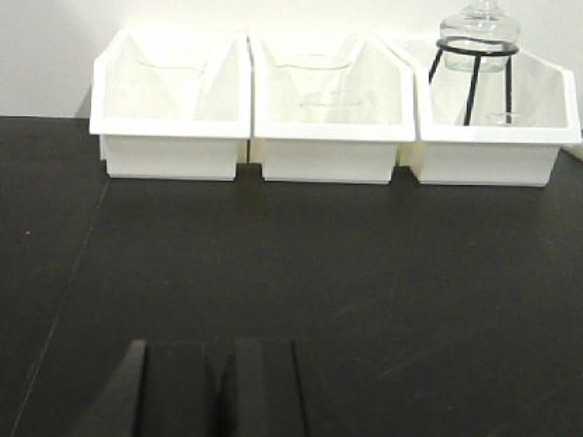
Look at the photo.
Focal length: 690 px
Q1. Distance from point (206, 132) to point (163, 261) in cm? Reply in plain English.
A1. The actual distance between point (163, 261) and point (206, 132) is close to 17.0 cm.

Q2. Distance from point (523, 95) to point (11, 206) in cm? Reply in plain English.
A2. The actual distance between point (11, 206) and point (523, 95) is close to 54.2 cm.

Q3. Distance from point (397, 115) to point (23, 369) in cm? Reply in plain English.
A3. The actual distance between point (23, 369) and point (397, 115) is close to 44.2 cm.

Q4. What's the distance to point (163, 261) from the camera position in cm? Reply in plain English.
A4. The picture puts point (163, 261) at a depth of 52.9 cm.

